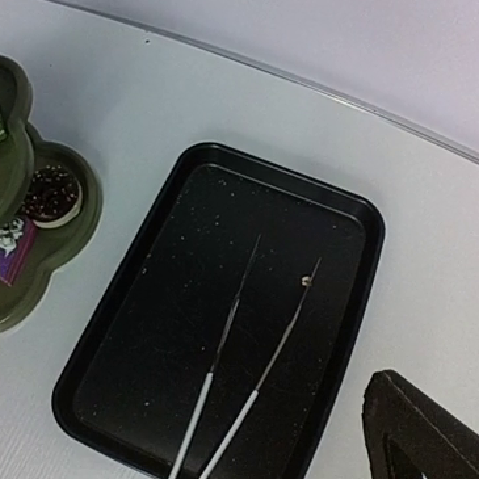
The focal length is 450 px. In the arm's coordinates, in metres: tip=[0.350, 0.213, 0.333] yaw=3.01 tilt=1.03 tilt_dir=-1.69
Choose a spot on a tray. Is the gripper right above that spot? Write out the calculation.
Tray: at (343, 256)
Where the gripper would land: (184, 427)
Error right in the image ≈ 0.175 m
Error up in the image ≈ 0.164 m
Image right, in the arm's axes = (cos(yaw), sin(yaw)) = (cos(3.01), sin(3.01)) = (-0.991, 0.131)
Image up, in the arm's axes = (-sin(yaw), cos(yaw)) = (-0.131, -0.991)
Move = error right × image right + error up × image up = 0.175 × (-0.991, 0.131) + 0.164 × (-0.131, -0.991) = (-0.195, -0.140) m
Target = tip + move = (0.350, 0.213) + (-0.195, -0.140) = (0.155, 0.073) m
Distance to move = √((-0.195)² + (-0.140)²) = 0.240 m
Lined up (within 0.02 m)? 0.240 ≥ 0.02, so no
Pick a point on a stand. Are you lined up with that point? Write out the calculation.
Stand: at (1, 315)
Where the gripper would land: (184, 427)
Error right in the image ≈ -0.182 m
Error up in the image ≈ 0.106 m
Image right, in the arm's axes = (cos(yaw), sin(yaw)) = (cos(3.01), sin(3.01)) = (-0.991, 0.131)
Image up, in the arm's axes = (-sin(yaw), cos(yaw)) = (-0.131, -0.991)
Move = error right × image right + error up × image up = -0.182 × (-0.991, 0.131) + 0.106 × (-0.131, -0.991) = (0.166, -0.129) m
Target = tip + move = (0.350, 0.213) + (0.166, -0.129) = (0.516, 0.084) m
Distance to move = √(0.166² + (-0.129)²) = 0.210 m
Lined up (within 0.02 m)? 0.210 ≥ 0.02, so no
